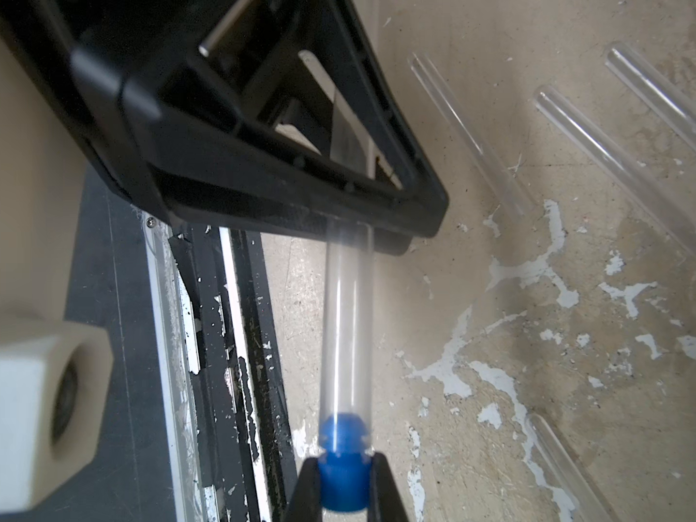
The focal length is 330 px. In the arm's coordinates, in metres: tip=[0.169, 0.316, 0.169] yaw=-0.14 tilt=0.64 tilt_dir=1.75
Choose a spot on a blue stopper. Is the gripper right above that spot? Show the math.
Blue stopper: pixel (344, 471)
Spot straight below the gripper: (341, 474)
Offset right in the image: about 0.003 m
Offset up in the image: about 0.005 m
Image right, in the arm's axes = (cos(yaw), sin(yaw)) = (cos(-0.14), sin(-0.14)) = (0.990, -0.140)
Image up, in the arm's axes = (-sin(yaw), cos(yaw)) = (0.140, 0.990)
Move = offset right * image right + offset up * image up = 0.003 * (0.990, -0.140) + 0.005 * (0.140, 0.990) = (0.004, 0.005) m
Target = tip + move = (0.169, 0.316) + (0.004, 0.005) = (0.173, 0.321) m
Distance to move = sqrt(0.004^2 + 0.005^2) = 0.006 m
Lined up (within 0.02 m)? 0.006 < 0.02, so yes
